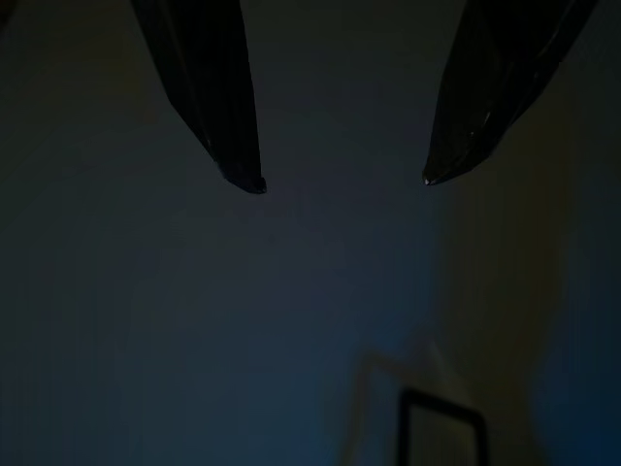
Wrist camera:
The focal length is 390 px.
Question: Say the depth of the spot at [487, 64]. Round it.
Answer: 8 centimeters

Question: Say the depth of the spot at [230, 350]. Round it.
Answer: 23 centimeters

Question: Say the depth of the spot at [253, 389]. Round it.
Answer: 22 centimeters

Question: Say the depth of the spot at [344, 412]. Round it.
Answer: 22 centimeters

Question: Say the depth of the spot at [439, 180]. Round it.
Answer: 10 centimeters

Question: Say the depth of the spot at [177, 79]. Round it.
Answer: 7 centimeters

